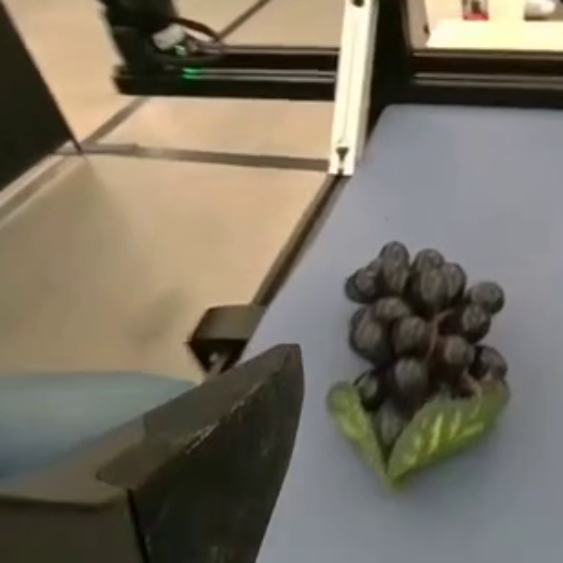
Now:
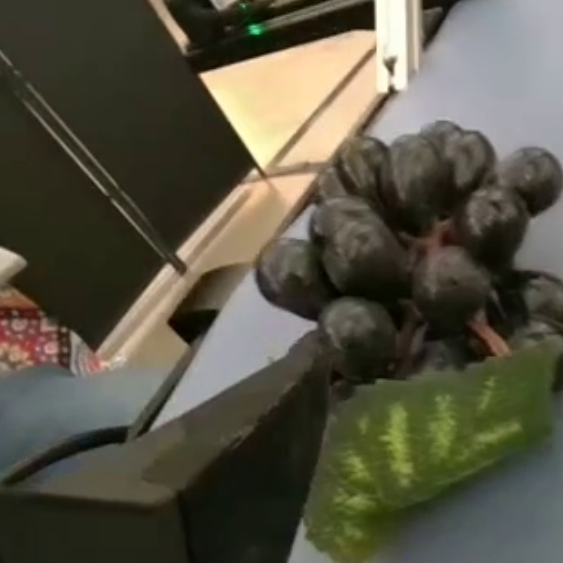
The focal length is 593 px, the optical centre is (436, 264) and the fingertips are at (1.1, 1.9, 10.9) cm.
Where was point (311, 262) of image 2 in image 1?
[385, 334]
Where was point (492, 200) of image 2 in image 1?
[475, 311]
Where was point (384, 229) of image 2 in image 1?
[422, 321]
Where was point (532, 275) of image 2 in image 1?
[484, 349]
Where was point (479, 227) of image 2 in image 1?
[468, 325]
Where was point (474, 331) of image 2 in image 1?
[464, 379]
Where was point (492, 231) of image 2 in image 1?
[475, 329]
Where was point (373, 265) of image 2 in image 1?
[421, 342]
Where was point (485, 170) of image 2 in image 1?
[464, 289]
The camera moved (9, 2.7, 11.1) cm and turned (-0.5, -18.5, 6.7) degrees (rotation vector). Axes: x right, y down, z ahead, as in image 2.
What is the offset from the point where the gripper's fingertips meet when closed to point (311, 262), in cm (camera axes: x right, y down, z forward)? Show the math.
Same point in image 1: (385, 334)
Lens distortion: small
Corrected for the turn = (385, 334) rotated by (0.5, 18.5, -6.7) degrees = (587, 325)
Shift in x = 587 - 311 = 276 px
Pixels from centre = 587 - 436 = 151 px
Depth = (focal length × move right - pixels from centre × move ahead) / shift = (593 × 9 - 151 × 11.1) / 276 = (5337 - 1676.1) / 276 = 3660.9 / 276 = 13.3 cm
Right of the camera = (x - centre x) × depth / focal length = (311 - 436) × 13.3 / 593 = -2.8 cm
Down from the camera = (y - centre y) × depth / focal length = (262 - 264) × 13.3 / 593 = 0.0 cm
From the fingertips = (right, down, depth) - fingertips = (-2.8, 0.0, 13.3) - (1.1, 1.9, 10.9) = (-3.9, -1.9, 2.4) cm
Between the fingers? no
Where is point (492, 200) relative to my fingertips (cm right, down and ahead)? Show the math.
Same point in image 1: (475, 311)
Lens distortion: small
Corrected for the turn = (475, 311) rotated by (0.5, 18.5, -6.7) degrees = (684, 292)
Shift in x = 684 - 492 = 192 px
Pixels from centre = 684 - 436 = 248 px
Depth = (focal length × move right - pixels from centre × move ahead) / shift = (593 × 9 - 248 × 11.1) / 192 = (5337 - 2752.8) / 192 = 2584.2 / 192 = 13.5 cm
Right of the camera = (x - centre x) × depth / focal length = (492 - 436) × 13.5 / 593 = 1.3 cm
Down from the camera = (y - centre y) × depth / focal length = (200 - 264) × 13.5 / 593 = -1.5 cm
From the fingertips = (right, down, depth) - fingertips = (1.3, -1.5, 13.5) - (1.1, 1.9, 10.9) = (0.2, -3.4, 2.6) cm
Between the fingers? no
